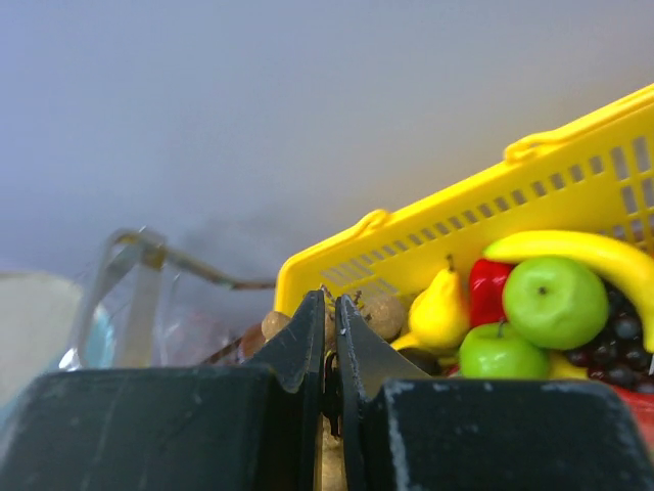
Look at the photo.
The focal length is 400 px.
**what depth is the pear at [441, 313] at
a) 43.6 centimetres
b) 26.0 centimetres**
a

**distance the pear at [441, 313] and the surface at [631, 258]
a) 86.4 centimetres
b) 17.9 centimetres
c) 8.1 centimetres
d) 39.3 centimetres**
b

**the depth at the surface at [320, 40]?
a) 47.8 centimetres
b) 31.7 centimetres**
b

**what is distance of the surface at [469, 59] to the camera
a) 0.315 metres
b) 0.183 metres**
a

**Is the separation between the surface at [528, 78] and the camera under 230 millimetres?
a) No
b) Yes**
a

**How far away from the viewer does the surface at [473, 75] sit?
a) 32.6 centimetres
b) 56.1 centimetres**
a

